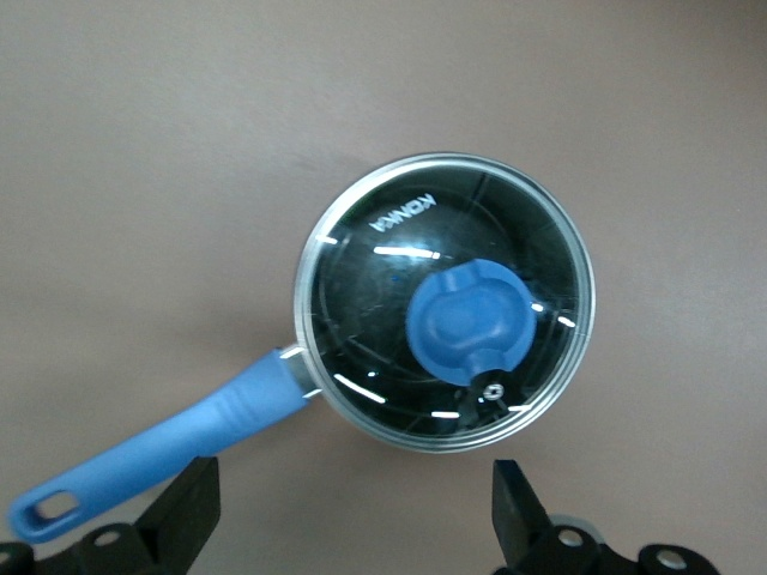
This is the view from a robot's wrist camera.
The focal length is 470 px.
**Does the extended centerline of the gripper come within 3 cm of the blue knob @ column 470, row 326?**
No

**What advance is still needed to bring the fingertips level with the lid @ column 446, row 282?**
5 cm

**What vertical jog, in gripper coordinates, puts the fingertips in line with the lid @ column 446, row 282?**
Up: 6 cm

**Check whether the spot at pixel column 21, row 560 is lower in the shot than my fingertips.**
Yes

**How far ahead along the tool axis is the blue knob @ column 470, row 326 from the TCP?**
5 cm

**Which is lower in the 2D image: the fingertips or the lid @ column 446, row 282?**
The fingertips

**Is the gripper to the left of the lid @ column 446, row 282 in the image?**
Yes

